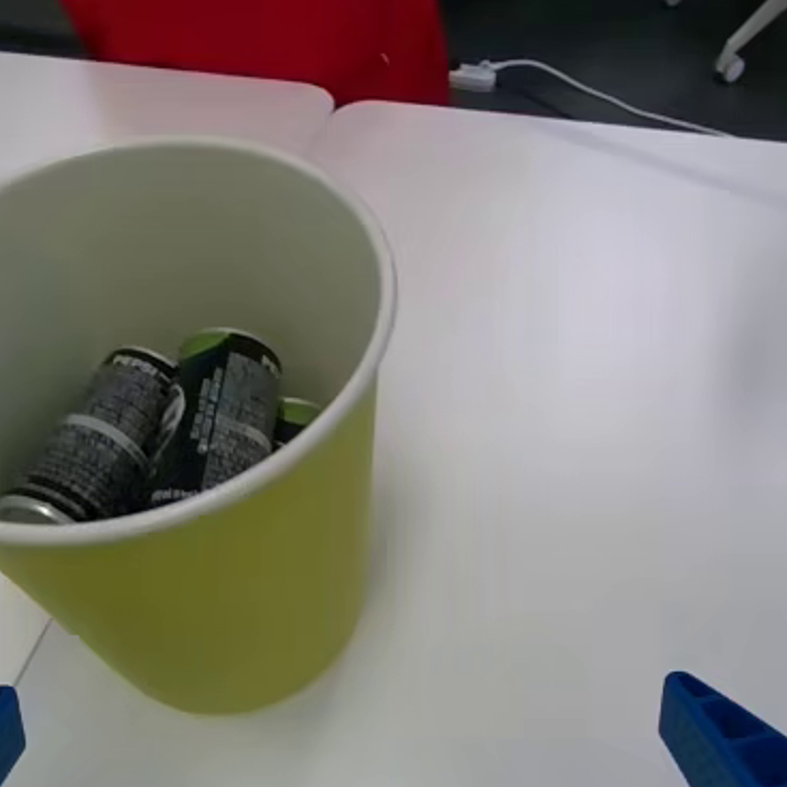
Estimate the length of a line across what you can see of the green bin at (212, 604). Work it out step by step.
Real span ≈ 19.9 cm
Opposite edges: (19, 584), (328, 185)
Span in the image = sqrt((328 - 19)^2 + (584 - 185)^2) = 505 px
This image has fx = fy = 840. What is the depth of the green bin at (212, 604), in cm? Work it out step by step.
Distance from the camera = focal length * real span / span in the image = 840 * 19.9 / 505 = 33.1 cm
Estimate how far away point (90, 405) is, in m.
0.40
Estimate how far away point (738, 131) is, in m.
1.96
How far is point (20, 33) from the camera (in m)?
2.69
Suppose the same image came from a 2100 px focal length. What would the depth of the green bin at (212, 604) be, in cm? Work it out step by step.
Distance from the camera = focal length * real span / span in the image = 2100 * 19.9 / 505 = 82.8 cm
